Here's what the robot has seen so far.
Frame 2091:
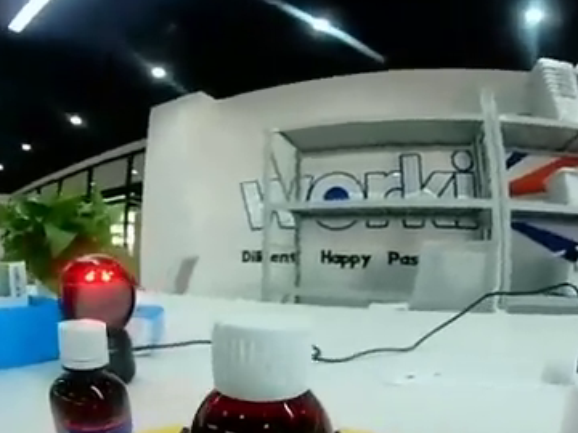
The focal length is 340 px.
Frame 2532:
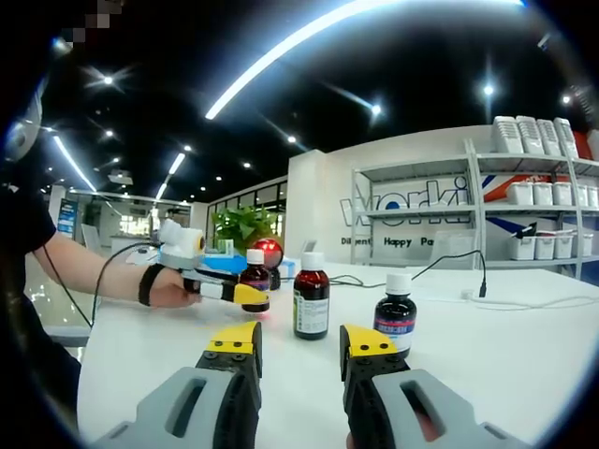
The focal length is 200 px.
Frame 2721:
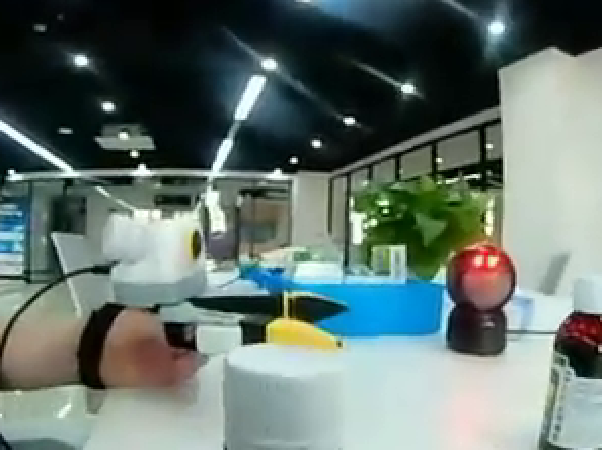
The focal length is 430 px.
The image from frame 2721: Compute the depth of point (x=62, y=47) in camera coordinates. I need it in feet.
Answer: around 11.7 ft
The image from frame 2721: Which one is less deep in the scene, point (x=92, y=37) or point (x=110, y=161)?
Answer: point (x=92, y=37)
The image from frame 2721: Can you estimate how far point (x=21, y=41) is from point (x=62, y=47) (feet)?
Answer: around 1.5 ft
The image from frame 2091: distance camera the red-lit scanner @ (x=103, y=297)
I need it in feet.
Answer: around 1.0 ft
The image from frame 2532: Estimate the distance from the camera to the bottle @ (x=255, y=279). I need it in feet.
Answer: around 1.0 ft
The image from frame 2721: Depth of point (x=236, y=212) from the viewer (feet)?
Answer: around 20.0 ft
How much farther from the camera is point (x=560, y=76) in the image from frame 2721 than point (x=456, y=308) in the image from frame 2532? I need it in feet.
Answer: 7.8 ft
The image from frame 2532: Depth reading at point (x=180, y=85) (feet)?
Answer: around 5.8 ft
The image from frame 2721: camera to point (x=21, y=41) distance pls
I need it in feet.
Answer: around 10.9 ft
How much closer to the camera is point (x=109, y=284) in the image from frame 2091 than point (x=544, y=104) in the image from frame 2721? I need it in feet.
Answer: 8.1 ft
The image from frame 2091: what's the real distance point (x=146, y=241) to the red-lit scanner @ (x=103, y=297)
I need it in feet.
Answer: around 9.8 ft
